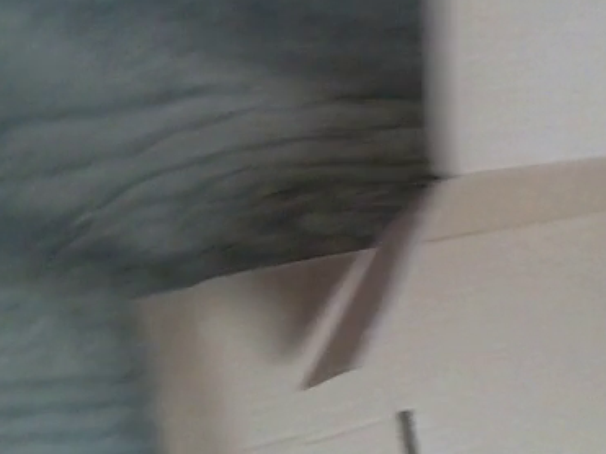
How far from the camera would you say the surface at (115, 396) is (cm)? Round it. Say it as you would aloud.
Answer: Twenty-two centimetres
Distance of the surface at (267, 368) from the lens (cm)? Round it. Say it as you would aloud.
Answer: Twenty-three centimetres
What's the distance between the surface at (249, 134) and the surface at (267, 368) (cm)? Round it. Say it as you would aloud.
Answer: Nine centimetres
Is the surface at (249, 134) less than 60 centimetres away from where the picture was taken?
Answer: Yes
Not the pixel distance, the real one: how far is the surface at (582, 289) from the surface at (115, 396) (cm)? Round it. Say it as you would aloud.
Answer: Twenty centimetres
